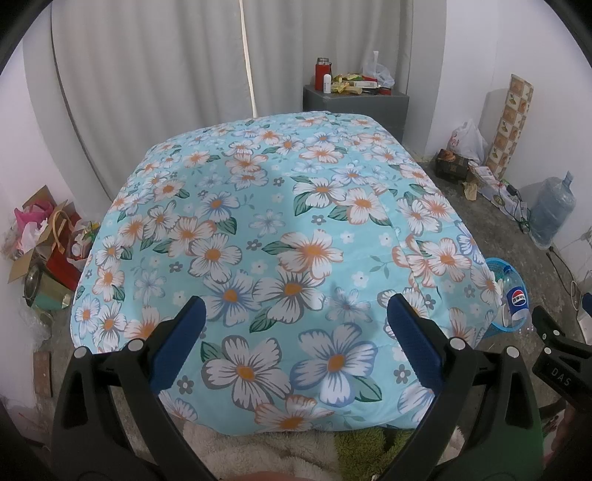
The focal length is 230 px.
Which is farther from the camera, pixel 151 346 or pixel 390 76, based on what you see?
pixel 390 76

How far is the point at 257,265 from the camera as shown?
0.240 metres

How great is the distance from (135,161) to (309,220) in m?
1.323

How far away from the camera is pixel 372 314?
198 millimetres

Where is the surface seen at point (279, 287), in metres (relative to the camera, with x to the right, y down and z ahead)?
(-0.019, 0.051, 0.222)

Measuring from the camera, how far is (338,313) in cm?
20.0

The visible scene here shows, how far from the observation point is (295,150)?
397 millimetres

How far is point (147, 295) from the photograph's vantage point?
215mm

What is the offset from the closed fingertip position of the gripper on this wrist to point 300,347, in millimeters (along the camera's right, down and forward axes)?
(2, 60, 46)

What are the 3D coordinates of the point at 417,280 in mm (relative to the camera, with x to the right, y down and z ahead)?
(130, 48, 219)

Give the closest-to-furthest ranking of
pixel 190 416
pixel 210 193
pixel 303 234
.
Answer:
pixel 190 416 < pixel 303 234 < pixel 210 193

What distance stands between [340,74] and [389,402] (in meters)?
1.496

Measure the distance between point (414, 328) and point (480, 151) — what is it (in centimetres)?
165.8

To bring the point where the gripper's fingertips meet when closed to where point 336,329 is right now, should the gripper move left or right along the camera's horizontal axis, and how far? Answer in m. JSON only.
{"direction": "right", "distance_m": 0.034}

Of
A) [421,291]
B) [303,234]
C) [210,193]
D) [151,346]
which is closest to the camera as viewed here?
[151,346]

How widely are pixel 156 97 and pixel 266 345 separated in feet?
4.208

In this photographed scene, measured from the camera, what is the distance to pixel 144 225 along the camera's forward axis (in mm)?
290

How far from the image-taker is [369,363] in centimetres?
16.2

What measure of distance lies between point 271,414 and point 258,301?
0.109 metres

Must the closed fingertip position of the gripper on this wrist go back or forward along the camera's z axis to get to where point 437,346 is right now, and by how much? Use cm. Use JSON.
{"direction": "back", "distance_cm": 6.9}

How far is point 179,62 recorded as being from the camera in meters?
0.766

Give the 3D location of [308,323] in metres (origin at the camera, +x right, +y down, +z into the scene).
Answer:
(0.009, 0.079, 0.194)

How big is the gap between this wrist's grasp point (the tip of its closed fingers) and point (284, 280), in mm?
98

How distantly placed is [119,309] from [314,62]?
1365 mm

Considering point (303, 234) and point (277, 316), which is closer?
point (277, 316)

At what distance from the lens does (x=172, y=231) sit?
27.9 cm

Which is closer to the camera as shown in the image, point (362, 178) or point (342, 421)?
point (342, 421)
